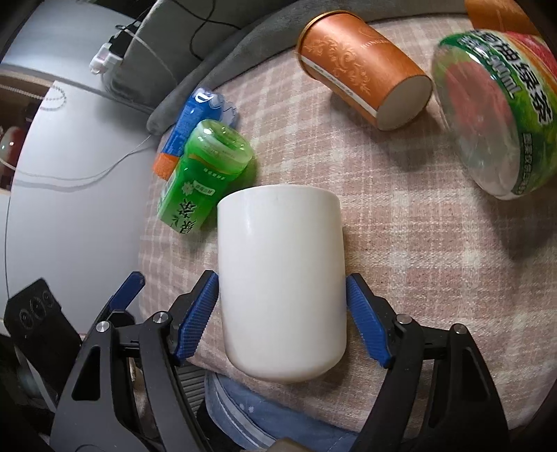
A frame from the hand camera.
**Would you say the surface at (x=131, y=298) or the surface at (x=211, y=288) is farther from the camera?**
The surface at (x=131, y=298).

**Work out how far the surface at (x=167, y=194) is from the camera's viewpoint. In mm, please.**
About 198 millimetres.

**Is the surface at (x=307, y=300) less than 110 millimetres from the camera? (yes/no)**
Yes.

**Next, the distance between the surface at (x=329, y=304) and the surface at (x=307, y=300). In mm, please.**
About 13 millimetres.

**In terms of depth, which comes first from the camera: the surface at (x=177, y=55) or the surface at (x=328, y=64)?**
The surface at (x=328, y=64).

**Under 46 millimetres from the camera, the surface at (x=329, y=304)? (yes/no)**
No.

